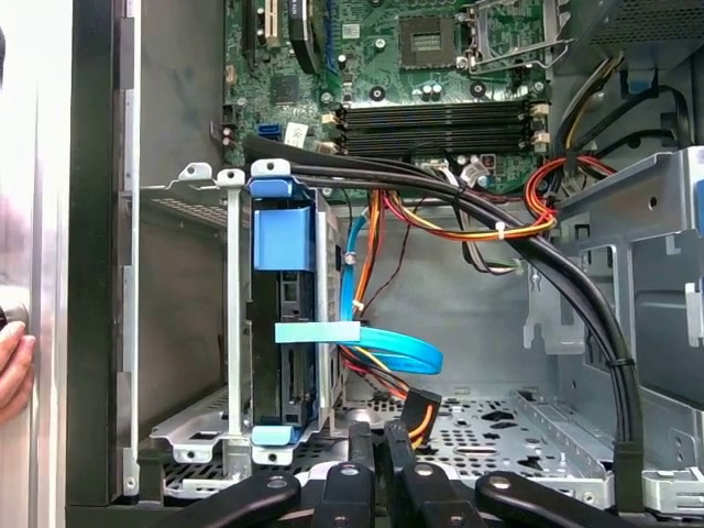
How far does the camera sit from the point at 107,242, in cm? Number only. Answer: 17.7
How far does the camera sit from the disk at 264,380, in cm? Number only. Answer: 18.8
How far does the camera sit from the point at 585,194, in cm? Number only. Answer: 24.7
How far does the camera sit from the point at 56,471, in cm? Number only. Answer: 35.8
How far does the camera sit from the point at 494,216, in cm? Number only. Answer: 24.7
